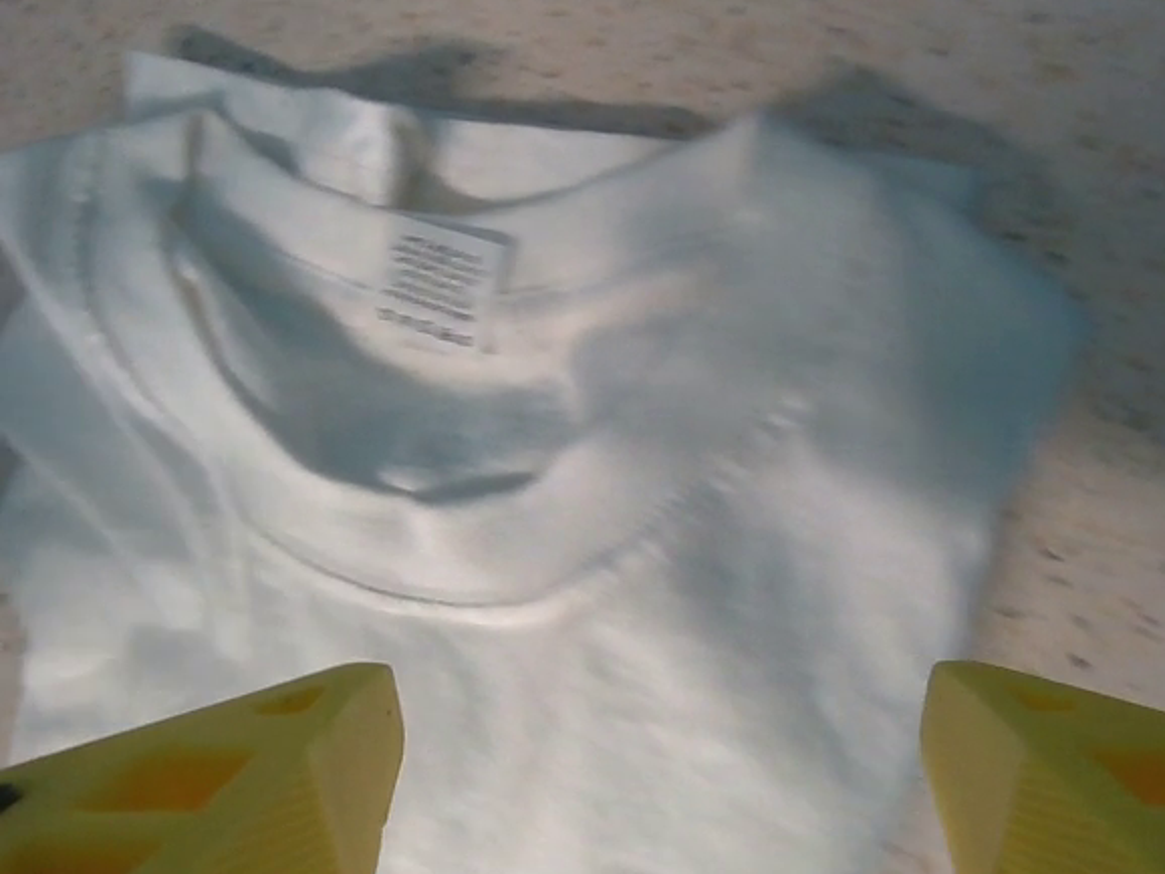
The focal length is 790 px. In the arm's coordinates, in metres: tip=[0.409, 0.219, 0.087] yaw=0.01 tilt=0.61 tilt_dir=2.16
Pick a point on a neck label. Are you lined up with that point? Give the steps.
Neck label: pixel (440, 276)
Spot straight below the gripper: (767, 605)
Gap right in the image ≈ -0.071 m
Gap up in the image ≈ 0.068 m
Image right, in the arm's axes = (cos(yaw), sin(yaw)) = (cos(0.01), sin(0.01)) = (1.000, 0.010)
Image up, in the arm's axes = (-sin(yaw), cos(yaw)) = (-0.010, 1.000)
Move = gap right × image right + gap up × image up = -0.071 × (1.000, 0.010) + 0.068 × (-0.010, 1.000) = (-0.072, 0.067) m
New position = tip + move = (0.409, 0.219) + (-0.072, 0.067) = (0.337, 0.286) m
Length of the move = √((-0.072)² + 0.067²) = 0.098 m
Lined up (within 0.02 m)? 0.098 ≥ 0.02, so no
